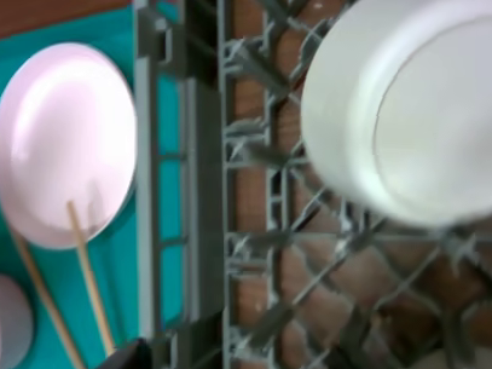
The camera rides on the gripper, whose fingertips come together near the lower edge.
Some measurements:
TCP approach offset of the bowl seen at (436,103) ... 85 mm
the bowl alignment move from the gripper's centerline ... 76 mm to the right, 48 mm up
